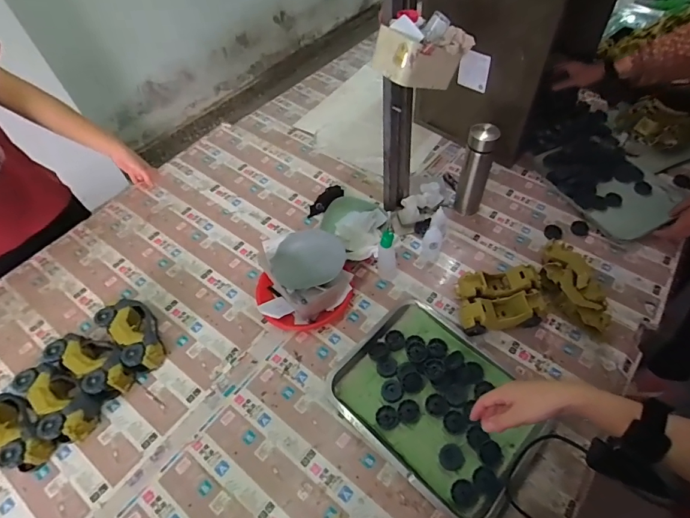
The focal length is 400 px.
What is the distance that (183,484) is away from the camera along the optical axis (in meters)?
0.700

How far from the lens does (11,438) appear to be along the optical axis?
2.423ft

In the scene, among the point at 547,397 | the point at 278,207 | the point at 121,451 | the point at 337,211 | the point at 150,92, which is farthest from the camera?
the point at 150,92

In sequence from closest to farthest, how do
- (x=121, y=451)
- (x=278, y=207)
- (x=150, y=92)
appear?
(x=121, y=451) → (x=278, y=207) → (x=150, y=92)

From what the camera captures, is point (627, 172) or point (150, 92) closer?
point (627, 172)

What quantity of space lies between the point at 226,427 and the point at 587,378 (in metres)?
0.688

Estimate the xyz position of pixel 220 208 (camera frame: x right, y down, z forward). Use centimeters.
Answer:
(-31.9, -13.2, 107.8)

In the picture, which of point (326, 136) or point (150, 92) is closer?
point (326, 136)

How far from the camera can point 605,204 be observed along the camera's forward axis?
98.9cm

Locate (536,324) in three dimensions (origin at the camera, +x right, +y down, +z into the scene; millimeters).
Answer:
(383, 130, 757)

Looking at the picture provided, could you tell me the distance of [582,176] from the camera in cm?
100.9

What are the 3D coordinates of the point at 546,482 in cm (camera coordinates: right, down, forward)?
(33.4, 36.9, 62.8)

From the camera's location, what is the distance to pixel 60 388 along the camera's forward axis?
0.783 meters

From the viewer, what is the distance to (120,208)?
1120 mm

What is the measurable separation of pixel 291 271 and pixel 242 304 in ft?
0.456

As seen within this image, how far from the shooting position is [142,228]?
1.062m

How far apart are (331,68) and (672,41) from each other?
1064mm

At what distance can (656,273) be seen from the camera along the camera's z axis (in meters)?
0.858

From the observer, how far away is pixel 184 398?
79.0cm

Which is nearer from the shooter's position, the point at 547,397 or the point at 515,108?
the point at 547,397

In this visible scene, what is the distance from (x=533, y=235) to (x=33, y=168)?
1.200 meters

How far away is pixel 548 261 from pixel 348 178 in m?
0.555

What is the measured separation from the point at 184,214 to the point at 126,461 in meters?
0.577
